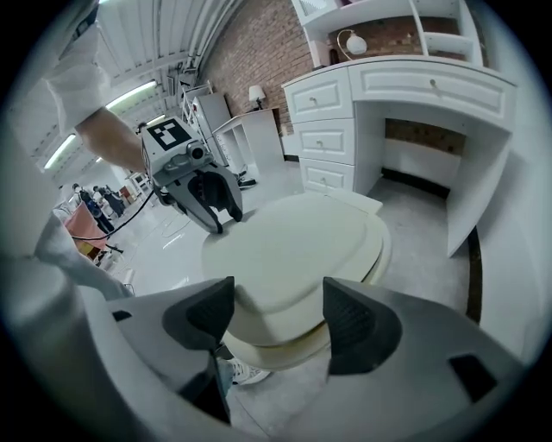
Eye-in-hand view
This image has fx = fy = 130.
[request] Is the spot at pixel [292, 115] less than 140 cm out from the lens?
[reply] yes
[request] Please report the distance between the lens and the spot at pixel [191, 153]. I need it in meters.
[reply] 0.16 m
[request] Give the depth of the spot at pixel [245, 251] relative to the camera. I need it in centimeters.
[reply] 15 cm
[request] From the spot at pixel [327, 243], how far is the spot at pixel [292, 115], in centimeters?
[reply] 80 cm
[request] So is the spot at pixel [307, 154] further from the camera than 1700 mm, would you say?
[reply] no
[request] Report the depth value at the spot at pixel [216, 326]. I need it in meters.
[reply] 0.06 m
